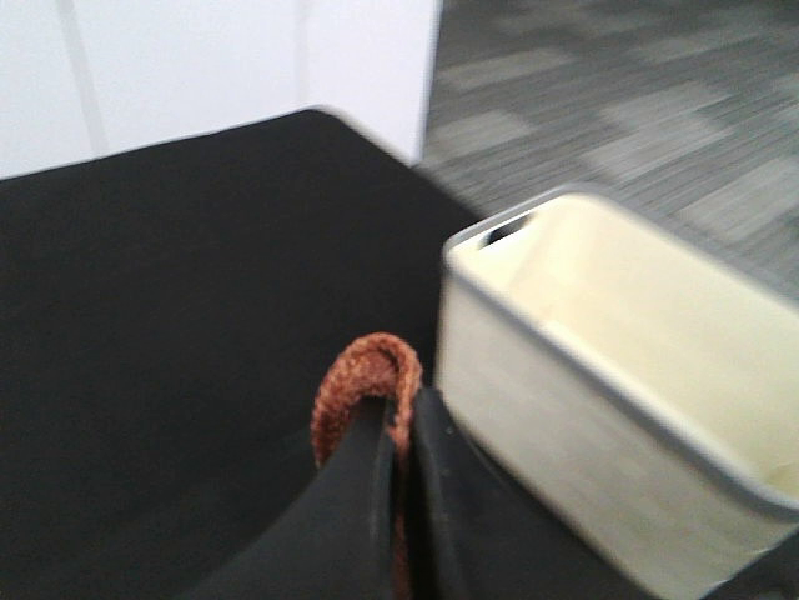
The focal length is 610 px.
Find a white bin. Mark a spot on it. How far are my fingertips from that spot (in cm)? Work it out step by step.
Where the fingertips would meet: pixel (396, 434), depth ≈ 12.1 cm
White bin: pixel (658, 450), depth ≈ 49.2 cm
Forward = object depth - fingertip depth = 49.2 - 12.1 = 37.1 cm
Right of the fingertips ≈ 20.7 cm
Down from the fingertips ≈ 10.9 cm
Distance = sqrt(forward^2 + right^2 + down^2) = sqrt(37.1^2 + 20.7^2 + 10.9^2) = 43.9 cm
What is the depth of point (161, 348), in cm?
71.9
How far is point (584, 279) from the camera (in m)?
0.78
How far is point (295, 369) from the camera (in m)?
0.71
